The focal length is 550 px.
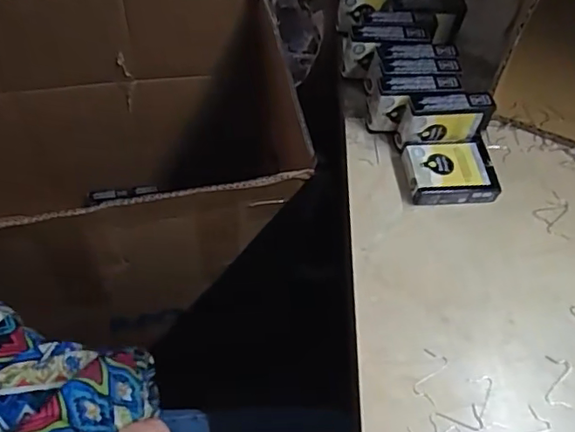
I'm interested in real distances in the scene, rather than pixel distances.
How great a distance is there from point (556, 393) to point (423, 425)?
9.8cm

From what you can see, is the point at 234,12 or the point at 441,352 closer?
the point at 441,352

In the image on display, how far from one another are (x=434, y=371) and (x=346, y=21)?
0.361 meters

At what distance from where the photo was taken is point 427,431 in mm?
380

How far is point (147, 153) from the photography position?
909 millimetres

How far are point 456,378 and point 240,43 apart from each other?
0.544m

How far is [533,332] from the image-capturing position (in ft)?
1.394

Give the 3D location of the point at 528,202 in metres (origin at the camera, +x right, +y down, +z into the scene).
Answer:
(0.208, -0.012, 0.488)

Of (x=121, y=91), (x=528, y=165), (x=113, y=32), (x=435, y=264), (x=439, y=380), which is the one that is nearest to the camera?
(x=439, y=380)

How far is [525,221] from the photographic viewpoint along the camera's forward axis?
1.572 ft

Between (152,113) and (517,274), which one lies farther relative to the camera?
(152,113)

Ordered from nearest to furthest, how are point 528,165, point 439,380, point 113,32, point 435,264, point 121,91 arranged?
point 439,380, point 435,264, point 528,165, point 113,32, point 121,91

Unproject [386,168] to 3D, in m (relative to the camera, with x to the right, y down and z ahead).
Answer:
(0.088, -0.042, 0.493)

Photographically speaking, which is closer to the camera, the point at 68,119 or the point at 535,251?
the point at 535,251

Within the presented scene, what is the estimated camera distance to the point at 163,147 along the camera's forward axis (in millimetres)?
908

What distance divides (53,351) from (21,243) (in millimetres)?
190

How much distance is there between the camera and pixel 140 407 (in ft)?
1.155

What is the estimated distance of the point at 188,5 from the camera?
0.732 metres

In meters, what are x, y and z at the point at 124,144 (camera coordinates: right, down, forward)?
(-0.267, -0.117, 0.884)

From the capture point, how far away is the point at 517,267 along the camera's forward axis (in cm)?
45.6

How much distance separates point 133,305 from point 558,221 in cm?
47.7

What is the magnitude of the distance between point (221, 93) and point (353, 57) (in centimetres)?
35.8

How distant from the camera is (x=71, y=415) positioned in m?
0.322
